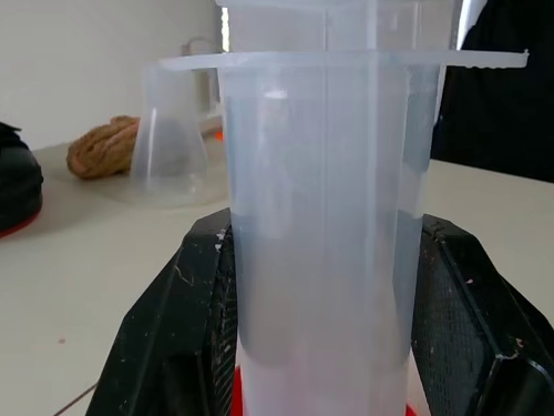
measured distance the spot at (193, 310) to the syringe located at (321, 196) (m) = 0.028
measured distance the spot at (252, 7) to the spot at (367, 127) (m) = 0.029
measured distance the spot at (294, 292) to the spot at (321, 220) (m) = 0.015
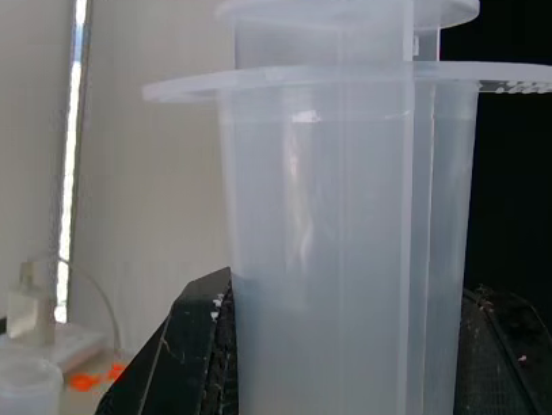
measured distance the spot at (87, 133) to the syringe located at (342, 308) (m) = 0.985
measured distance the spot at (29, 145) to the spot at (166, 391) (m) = 0.947
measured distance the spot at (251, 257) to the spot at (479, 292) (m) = 0.036
